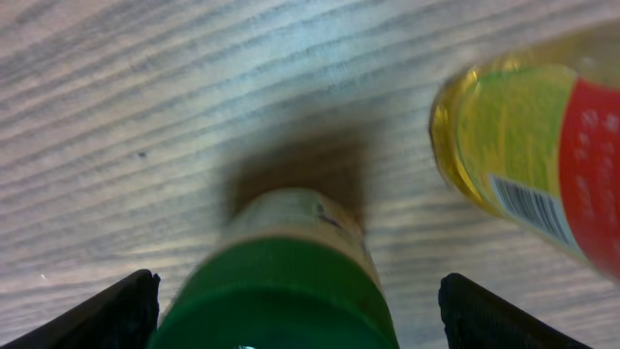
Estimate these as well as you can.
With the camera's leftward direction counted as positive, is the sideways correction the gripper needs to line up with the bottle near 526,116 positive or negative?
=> Negative
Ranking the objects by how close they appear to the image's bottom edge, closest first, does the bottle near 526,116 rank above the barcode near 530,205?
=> No
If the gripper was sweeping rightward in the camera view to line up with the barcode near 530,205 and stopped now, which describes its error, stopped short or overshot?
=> Stopped short
